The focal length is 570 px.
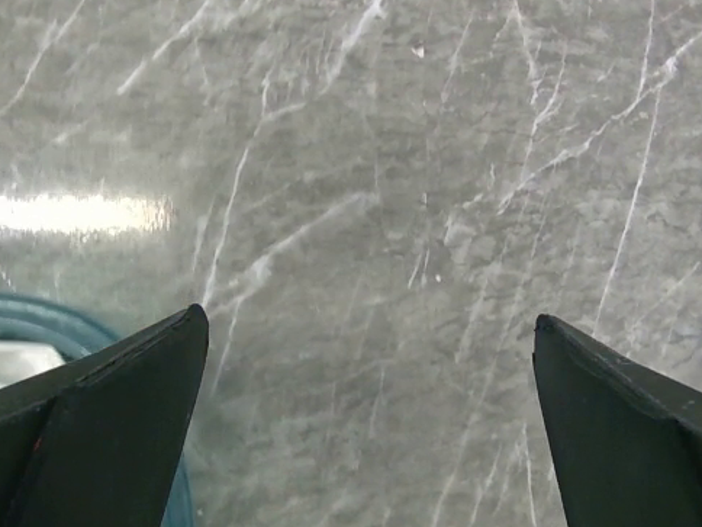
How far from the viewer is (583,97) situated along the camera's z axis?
43.2cm

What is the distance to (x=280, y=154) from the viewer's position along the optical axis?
1.189ft

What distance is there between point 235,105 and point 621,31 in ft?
1.05

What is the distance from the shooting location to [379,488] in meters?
0.37

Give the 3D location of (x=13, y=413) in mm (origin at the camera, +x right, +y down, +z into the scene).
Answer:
(-48, 21, 84)

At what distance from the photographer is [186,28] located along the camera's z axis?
34.8 cm

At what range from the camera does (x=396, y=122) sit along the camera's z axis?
38.6cm

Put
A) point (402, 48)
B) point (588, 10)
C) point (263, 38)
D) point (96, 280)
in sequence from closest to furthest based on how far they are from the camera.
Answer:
point (96, 280), point (263, 38), point (402, 48), point (588, 10)

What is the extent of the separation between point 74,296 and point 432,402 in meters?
0.23

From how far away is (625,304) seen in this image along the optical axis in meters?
0.44

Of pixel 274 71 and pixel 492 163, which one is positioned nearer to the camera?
pixel 274 71

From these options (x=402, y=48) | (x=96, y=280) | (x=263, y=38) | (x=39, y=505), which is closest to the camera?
(x=39, y=505)

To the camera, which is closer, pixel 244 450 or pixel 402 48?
pixel 244 450

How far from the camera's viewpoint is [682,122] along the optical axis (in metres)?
0.46

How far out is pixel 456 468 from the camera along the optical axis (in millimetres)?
390

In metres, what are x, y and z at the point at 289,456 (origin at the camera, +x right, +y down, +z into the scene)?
(-0.038, 0.120, 0.358)

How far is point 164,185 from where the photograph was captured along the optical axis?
1.123 ft

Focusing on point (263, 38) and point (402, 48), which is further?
point (402, 48)

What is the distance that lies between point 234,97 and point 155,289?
126mm

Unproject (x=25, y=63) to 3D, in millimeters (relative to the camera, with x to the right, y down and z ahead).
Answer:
(-180, -111, 324)

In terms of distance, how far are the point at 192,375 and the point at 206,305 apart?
212 millimetres

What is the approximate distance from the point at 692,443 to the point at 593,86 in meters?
0.43

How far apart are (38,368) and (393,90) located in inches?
10.50
